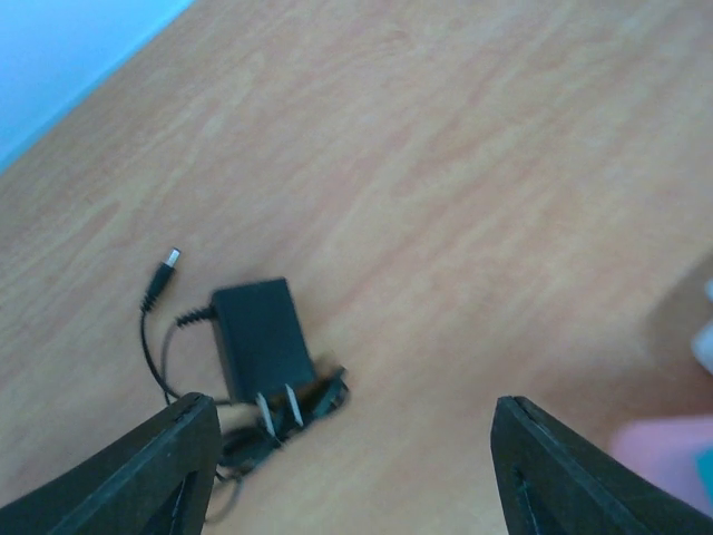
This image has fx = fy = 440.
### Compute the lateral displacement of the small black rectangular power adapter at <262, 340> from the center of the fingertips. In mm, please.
41 left

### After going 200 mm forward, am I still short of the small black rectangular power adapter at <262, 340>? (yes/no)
no

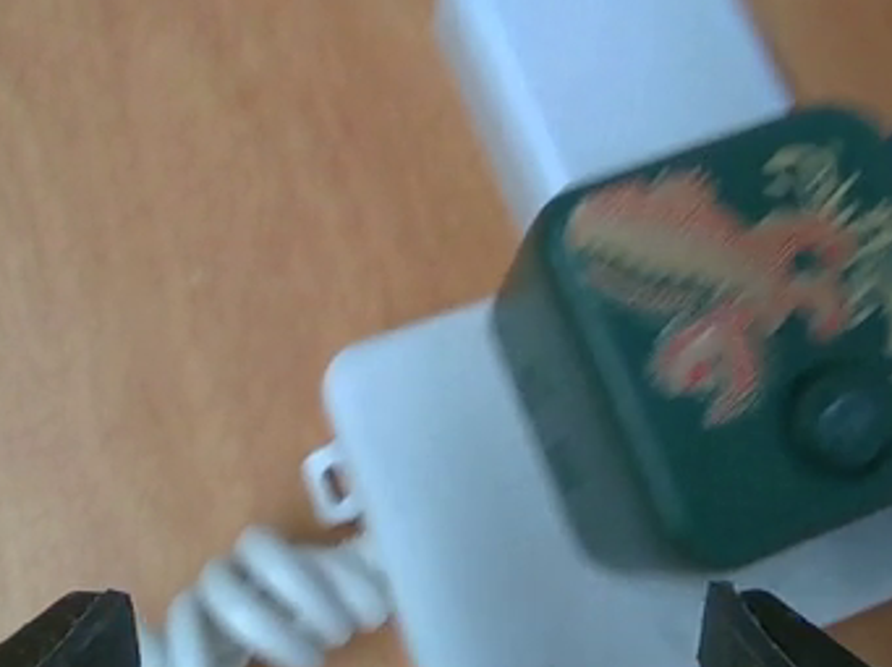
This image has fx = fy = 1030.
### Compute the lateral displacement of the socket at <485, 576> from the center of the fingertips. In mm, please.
12 right

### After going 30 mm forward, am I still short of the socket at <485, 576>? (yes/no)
yes

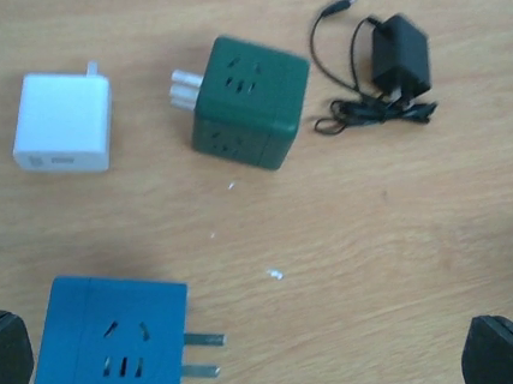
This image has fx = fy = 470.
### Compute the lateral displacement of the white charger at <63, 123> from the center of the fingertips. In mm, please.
106 left

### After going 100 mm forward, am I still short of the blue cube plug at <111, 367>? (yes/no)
no

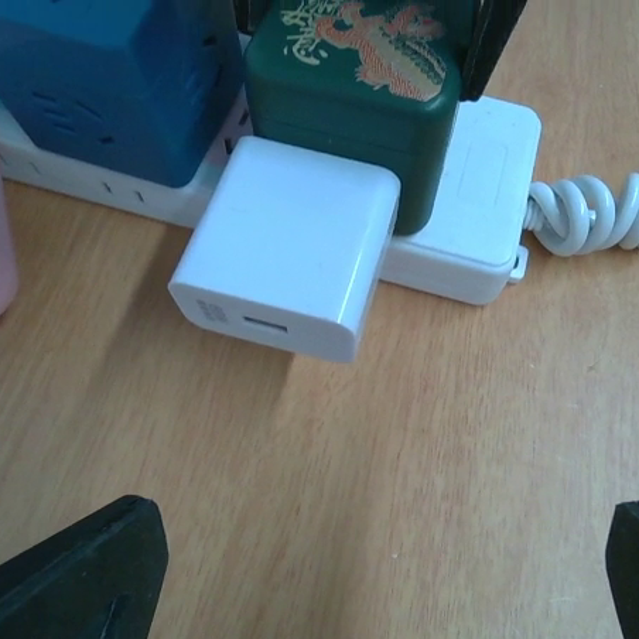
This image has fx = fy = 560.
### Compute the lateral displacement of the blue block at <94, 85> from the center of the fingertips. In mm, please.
83 left

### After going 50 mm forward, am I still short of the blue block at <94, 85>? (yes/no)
yes

